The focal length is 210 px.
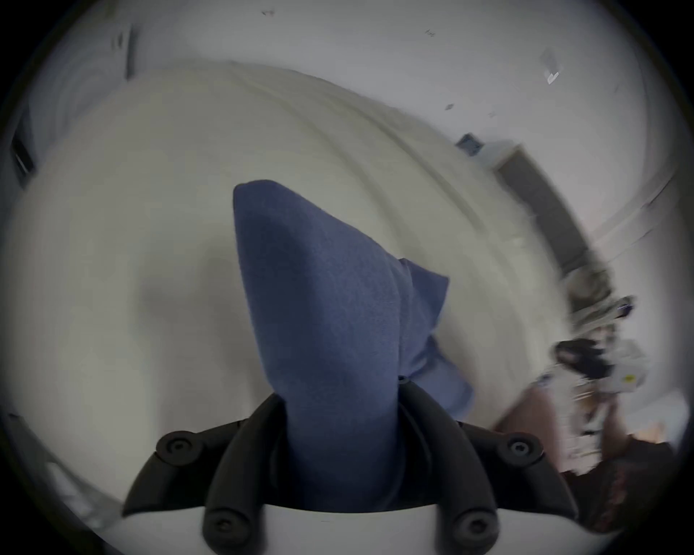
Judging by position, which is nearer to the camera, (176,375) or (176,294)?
(176,375)

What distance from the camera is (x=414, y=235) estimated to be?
29.0 cm

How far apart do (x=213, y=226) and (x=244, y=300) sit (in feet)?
0.283

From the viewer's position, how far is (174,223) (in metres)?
0.159

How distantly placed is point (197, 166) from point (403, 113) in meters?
0.866

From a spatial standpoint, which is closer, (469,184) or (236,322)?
(236,322)

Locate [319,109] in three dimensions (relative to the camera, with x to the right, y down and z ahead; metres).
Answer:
(-0.065, -0.387, 0.367)

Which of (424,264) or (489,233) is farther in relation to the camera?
(489,233)

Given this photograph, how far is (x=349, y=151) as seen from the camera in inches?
12.61

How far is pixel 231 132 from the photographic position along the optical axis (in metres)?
0.235

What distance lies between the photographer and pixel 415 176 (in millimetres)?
379

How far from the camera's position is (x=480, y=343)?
0.862ft

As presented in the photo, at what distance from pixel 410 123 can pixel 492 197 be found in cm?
41.7

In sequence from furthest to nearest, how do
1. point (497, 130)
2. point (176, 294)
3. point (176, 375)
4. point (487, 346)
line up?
point (497, 130) → point (487, 346) → point (176, 294) → point (176, 375)

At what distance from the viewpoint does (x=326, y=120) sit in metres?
0.351

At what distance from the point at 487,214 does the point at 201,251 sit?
65.3 cm

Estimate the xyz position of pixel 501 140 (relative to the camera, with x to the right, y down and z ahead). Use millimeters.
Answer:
(1001, -895, 891)

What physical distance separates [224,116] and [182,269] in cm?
30.2

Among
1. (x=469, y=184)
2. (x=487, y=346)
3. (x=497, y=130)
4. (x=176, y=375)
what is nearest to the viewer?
(x=176, y=375)

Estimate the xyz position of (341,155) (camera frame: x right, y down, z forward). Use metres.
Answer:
(-0.010, -0.204, 0.305)

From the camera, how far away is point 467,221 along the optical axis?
396mm

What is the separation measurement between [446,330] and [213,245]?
11.20 inches

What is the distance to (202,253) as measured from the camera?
0.535ft
